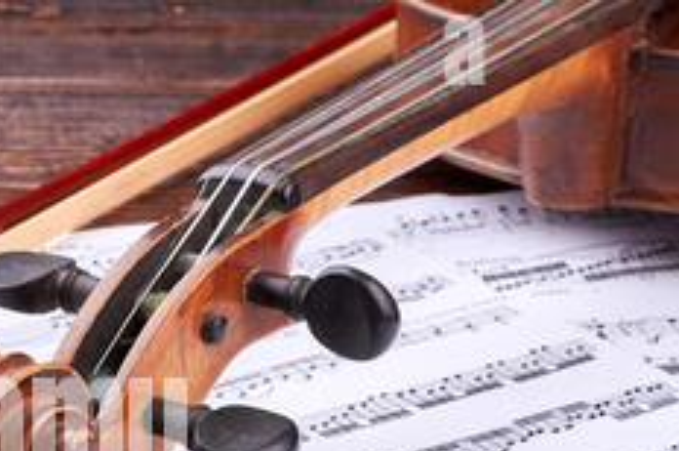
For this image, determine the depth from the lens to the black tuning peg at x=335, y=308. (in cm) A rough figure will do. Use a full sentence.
From where the picture was taken, the black tuning peg at x=335, y=308 is about 56 cm away.
